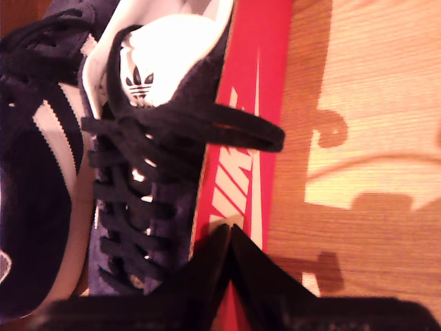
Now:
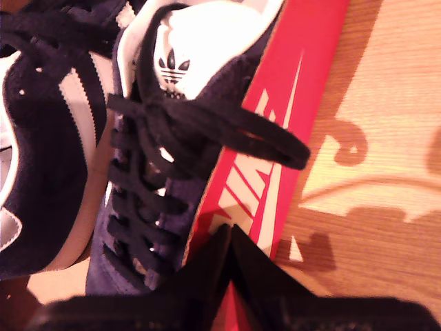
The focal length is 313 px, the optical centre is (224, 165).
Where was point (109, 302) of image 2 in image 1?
on the gripper
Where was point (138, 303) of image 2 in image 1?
on the gripper
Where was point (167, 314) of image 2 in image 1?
on the gripper
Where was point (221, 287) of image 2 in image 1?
on the gripper
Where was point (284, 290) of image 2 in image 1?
on the gripper
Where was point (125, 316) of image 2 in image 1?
on the gripper
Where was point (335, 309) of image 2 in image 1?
on the gripper
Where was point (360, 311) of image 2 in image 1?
on the gripper
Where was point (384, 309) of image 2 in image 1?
on the gripper
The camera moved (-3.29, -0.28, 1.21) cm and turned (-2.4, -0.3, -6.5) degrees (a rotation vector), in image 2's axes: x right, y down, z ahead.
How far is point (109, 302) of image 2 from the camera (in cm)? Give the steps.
Match in image 1: it moves with the camera, so can't triangulate
Depth by eye ≈ 5.6 cm
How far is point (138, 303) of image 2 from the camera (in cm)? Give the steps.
Match in image 1: it moves with the camera, so can't triangulate
Depth by eye ≈ 5.6 cm
